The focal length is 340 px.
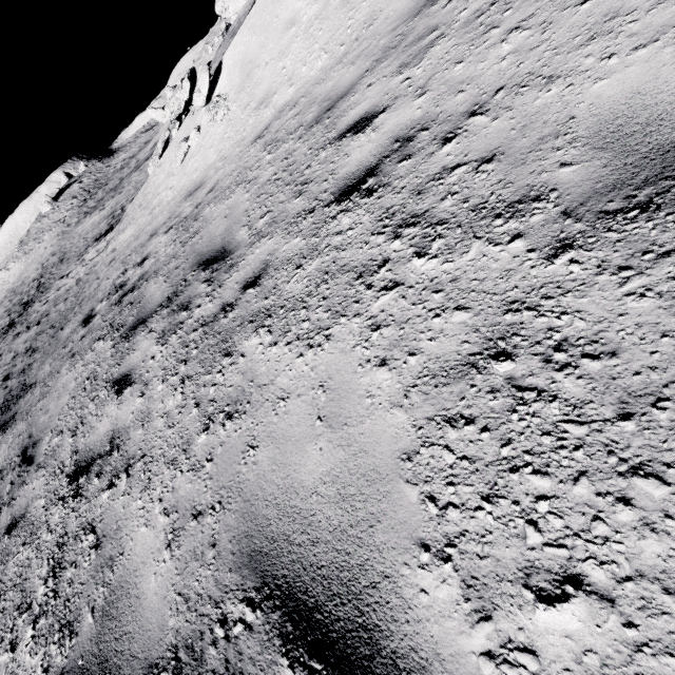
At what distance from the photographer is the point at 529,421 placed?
1330mm

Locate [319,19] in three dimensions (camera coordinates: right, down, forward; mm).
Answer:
(-317, -5458, 5793)

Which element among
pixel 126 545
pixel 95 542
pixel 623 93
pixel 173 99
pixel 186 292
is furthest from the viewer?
pixel 173 99

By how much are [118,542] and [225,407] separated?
131cm

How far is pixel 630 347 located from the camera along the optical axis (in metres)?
1.24

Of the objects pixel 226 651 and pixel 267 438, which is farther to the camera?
pixel 267 438

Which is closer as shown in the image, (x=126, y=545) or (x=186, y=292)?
(x=126, y=545)

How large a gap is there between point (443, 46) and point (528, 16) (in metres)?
0.85

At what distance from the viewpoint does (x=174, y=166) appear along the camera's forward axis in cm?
1059

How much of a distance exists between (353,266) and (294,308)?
1.96 ft

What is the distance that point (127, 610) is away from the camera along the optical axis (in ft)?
7.20

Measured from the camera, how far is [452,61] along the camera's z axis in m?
3.03

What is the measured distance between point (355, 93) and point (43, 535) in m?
5.96

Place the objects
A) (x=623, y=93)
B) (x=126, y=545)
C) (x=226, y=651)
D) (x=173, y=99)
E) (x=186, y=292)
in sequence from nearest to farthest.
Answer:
(x=226, y=651) → (x=623, y=93) → (x=126, y=545) → (x=186, y=292) → (x=173, y=99)

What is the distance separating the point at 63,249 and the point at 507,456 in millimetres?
43613

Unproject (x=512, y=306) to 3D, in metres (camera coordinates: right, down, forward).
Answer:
(0.83, -0.15, 1.60)

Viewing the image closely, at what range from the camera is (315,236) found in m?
3.08

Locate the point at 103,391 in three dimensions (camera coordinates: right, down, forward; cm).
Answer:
(-309, 72, 447)

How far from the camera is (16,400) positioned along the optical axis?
8000 mm

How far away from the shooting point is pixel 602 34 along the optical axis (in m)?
2.07

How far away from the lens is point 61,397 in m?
5.50

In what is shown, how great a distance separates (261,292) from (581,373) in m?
2.61

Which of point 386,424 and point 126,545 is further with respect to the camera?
point 126,545
